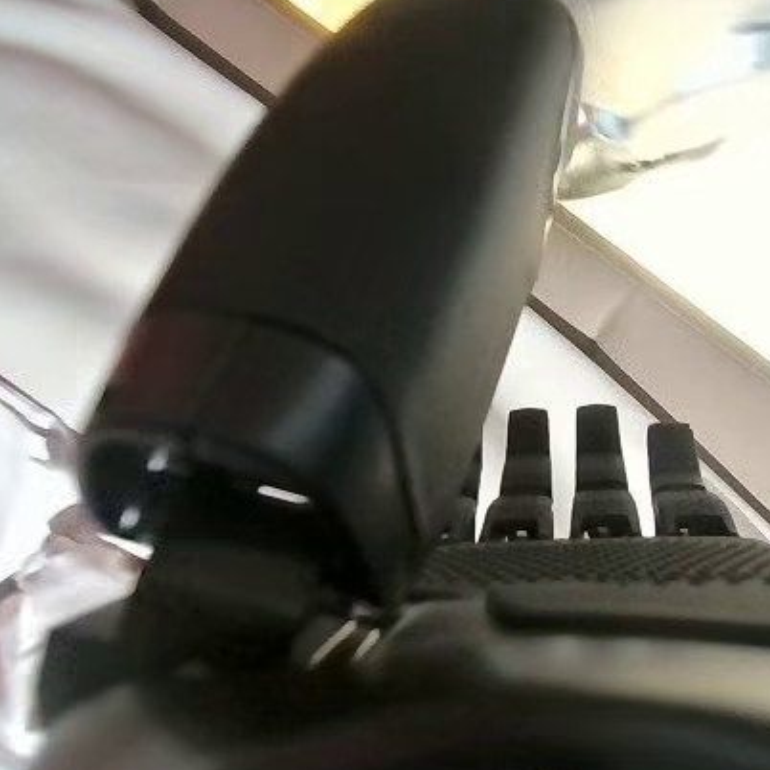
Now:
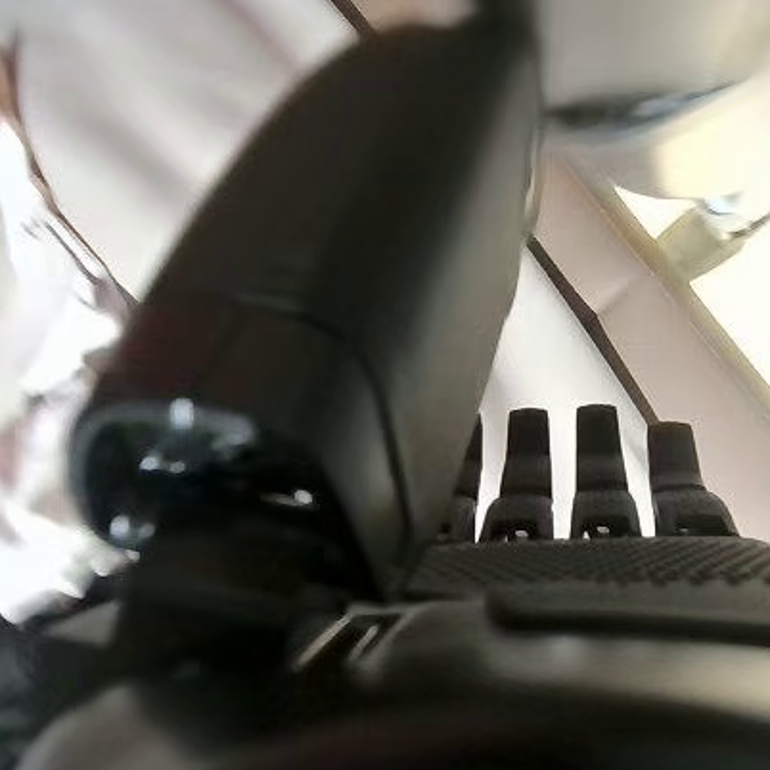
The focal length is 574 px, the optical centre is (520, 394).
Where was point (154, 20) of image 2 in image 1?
[59, 143]
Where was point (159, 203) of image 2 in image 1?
[97, 331]
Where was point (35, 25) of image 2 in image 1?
out of view
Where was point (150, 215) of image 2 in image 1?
[88, 346]
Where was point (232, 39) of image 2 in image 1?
[146, 146]
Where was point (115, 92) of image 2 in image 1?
[30, 223]
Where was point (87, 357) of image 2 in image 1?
[44, 512]
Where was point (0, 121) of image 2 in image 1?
out of view
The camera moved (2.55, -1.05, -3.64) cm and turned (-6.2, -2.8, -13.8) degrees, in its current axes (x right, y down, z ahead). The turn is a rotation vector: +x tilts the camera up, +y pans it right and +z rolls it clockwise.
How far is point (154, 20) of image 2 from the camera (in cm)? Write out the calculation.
Same point in image 1: (59, 143)
Lens distortion: small
Corrected for the turn = (59, 143) rotated by (6.2, 2.8, 13.8) degrees = (157, -29)
Parallax in y = -29 - 20 = -49 px
Pixels from centre = -29 - 394 = -423 px
Depth = (focal length · move down - pixels from centre · move ahead) / parallax = (574 · (-1.05) - (-423) · (-3.64)) / (-49) = (-602.7 - 1539.72) / (-49) = -2142.42 / (-49) = 43.7 cm
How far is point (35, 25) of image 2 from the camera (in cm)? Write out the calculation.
Same point in image 1: out of view, so can't triangulate
Estimated depth ≈ 42.9 cm
